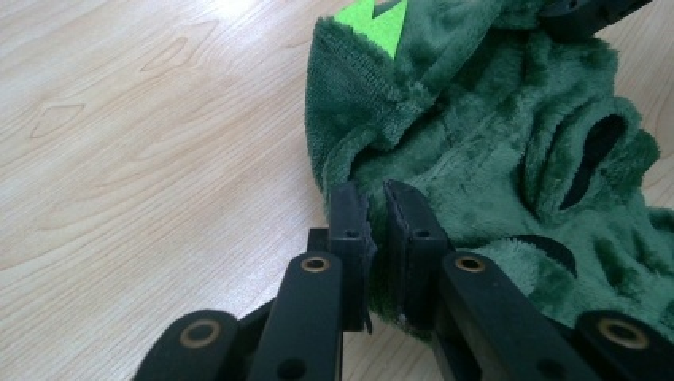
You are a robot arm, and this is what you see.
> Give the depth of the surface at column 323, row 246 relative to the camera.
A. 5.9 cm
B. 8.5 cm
B.
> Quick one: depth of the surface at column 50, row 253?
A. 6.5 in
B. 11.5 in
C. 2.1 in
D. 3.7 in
A.
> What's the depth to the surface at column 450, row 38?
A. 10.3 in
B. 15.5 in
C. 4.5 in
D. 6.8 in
C.
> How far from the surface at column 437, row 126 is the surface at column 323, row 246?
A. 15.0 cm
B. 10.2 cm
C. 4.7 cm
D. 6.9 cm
D.
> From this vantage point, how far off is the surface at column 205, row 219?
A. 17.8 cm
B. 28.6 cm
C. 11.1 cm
A.
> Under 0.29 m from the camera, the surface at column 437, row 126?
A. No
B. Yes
B.
